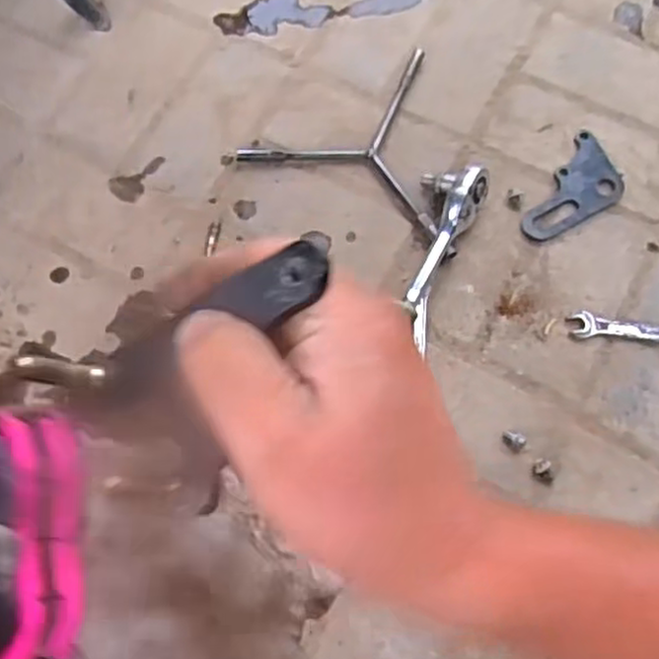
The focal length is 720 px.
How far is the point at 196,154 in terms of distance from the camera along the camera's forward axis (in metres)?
0.736

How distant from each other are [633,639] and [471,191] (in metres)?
0.534

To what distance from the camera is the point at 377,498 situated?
19.1 centimetres

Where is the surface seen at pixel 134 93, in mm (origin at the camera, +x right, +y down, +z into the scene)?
(-210, -254, 767)

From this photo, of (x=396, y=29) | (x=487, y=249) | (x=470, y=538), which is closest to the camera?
(x=470, y=538)

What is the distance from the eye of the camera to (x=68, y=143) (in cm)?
74.7

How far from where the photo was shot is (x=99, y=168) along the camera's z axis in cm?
73.6

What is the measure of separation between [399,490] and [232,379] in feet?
0.175

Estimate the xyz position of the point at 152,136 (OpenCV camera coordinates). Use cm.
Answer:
(-18.6, -20.2, 74.6)

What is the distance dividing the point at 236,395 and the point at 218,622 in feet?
0.360

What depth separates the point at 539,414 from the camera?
2.126 ft

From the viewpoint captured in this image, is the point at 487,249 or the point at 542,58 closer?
the point at 487,249

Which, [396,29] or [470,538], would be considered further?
[396,29]

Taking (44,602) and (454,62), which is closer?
(44,602)

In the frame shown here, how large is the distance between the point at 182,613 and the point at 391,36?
684 mm

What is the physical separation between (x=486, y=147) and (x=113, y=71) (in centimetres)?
40.8

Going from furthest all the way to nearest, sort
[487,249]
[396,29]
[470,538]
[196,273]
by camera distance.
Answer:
[396,29], [487,249], [196,273], [470,538]

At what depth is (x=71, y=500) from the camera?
0.216 meters

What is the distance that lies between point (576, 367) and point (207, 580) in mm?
494

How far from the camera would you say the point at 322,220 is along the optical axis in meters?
0.711

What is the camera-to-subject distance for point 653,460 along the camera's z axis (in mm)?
642

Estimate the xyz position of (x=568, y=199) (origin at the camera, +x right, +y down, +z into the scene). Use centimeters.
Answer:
(23.2, -12.6, 71.9)

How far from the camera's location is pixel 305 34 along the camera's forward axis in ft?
2.582
